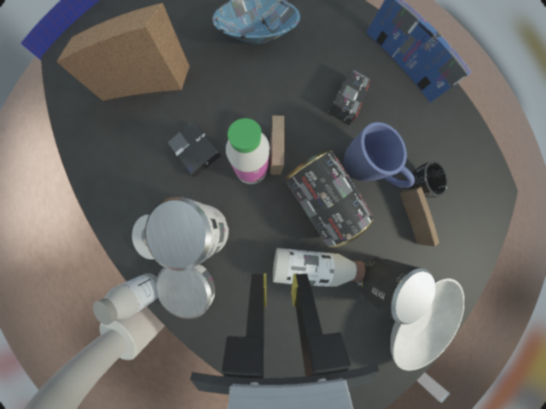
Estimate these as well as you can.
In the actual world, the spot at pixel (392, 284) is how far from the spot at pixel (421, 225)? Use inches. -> Roughly 5.6 inches.
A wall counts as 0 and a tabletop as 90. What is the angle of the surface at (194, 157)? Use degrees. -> Roughly 90°.
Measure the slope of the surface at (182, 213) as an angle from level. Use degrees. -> Roughly 0°.
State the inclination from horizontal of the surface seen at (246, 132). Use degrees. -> Roughly 0°.
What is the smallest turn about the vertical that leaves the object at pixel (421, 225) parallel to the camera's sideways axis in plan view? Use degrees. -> Roughly 65°.
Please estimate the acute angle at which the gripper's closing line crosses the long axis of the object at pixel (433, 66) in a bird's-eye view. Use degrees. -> Roughly 55°.
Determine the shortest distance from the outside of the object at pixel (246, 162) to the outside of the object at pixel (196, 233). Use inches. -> Roughly 2.1 inches.
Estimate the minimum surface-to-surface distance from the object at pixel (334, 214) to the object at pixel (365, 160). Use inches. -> Roughly 0.7 inches.
